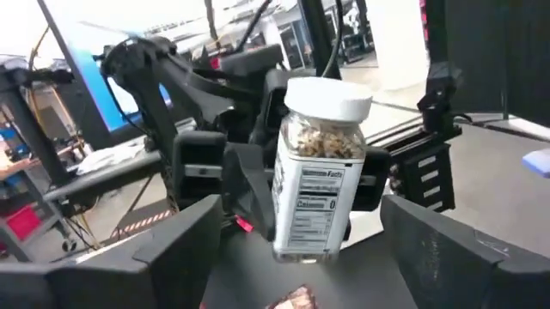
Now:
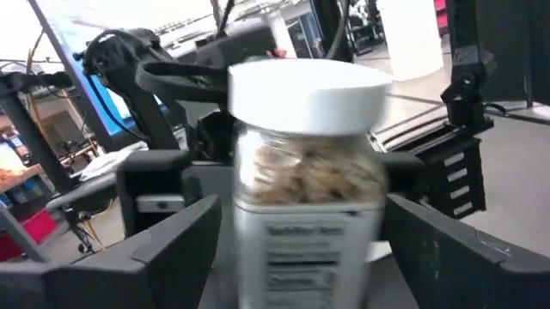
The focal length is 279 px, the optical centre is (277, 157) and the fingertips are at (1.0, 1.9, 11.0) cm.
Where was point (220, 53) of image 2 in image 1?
[242, 65]
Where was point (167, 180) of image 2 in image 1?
[203, 155]
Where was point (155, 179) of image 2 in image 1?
[196, 153]
